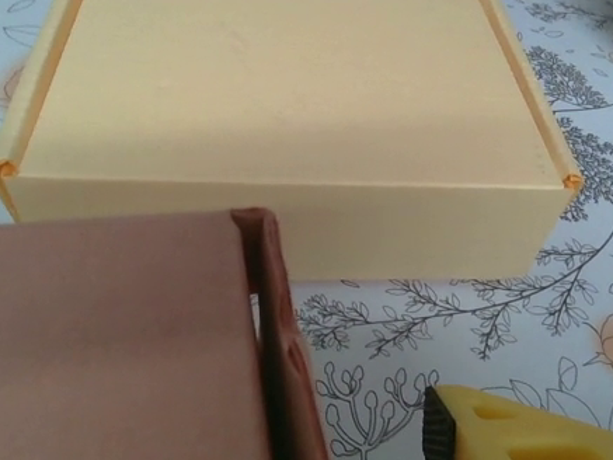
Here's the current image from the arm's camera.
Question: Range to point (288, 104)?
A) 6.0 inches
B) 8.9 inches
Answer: A

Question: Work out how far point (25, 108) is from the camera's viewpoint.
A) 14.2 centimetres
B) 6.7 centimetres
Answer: A

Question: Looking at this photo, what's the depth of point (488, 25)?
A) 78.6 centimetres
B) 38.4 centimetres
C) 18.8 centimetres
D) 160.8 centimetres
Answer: C

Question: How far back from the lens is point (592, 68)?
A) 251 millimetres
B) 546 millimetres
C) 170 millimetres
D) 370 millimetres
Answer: A

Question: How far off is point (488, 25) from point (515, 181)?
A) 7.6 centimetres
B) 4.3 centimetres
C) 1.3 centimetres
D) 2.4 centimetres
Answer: A

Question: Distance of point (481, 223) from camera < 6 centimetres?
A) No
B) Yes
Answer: A

